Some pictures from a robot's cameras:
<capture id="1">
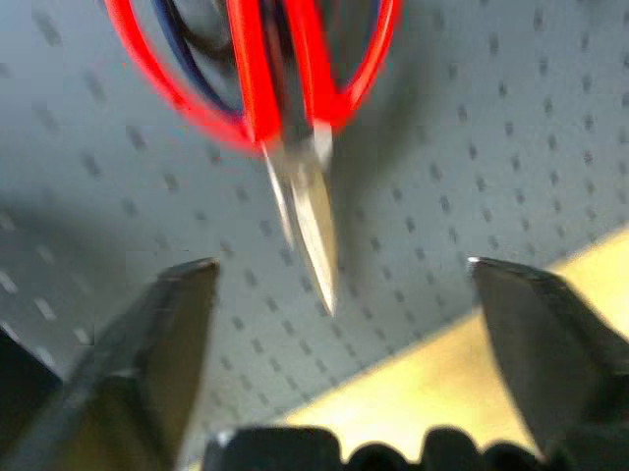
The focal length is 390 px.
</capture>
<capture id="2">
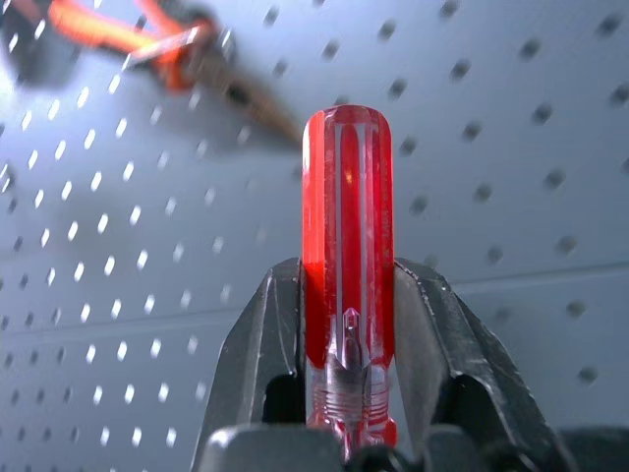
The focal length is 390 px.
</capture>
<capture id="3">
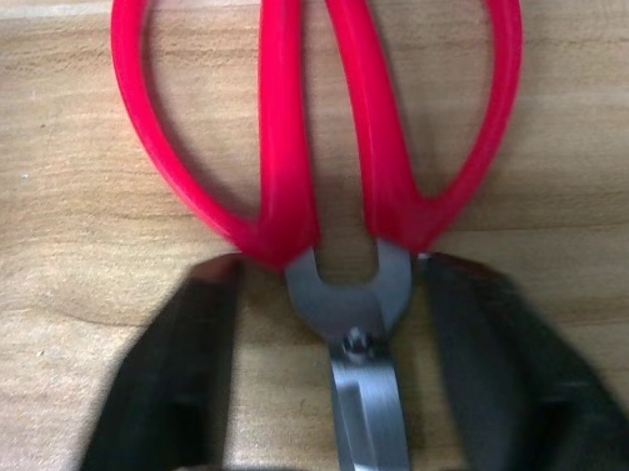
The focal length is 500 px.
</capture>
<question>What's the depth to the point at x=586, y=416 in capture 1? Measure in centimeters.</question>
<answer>Roughly 6.4 cm</answer>
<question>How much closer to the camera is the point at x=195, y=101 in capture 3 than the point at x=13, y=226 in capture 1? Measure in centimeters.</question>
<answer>6.6 cm</answer>
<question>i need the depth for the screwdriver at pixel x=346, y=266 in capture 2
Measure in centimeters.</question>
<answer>Roughly 9.3 cm</answer>
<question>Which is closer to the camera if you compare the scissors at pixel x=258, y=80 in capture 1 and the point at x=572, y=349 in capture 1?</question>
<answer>The point at x=572, y=349 in capture 1</answer>
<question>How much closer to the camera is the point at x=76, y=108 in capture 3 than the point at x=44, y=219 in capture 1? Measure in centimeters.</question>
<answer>6.8 cm</answer>
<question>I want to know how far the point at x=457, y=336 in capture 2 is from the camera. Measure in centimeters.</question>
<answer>Roughly 6.7 cm</answer>
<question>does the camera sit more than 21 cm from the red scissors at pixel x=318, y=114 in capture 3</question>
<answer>No</answer>
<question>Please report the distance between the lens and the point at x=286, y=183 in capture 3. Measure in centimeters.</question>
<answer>Roughly 10.7 cm</answer>
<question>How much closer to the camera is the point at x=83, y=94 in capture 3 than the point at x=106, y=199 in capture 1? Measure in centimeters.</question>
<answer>6.9 cm</answer>
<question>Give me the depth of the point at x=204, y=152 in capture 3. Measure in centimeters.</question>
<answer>Roughly 11.3 cm</answer>
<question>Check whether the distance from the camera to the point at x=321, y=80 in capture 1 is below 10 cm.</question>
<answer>No</answer>
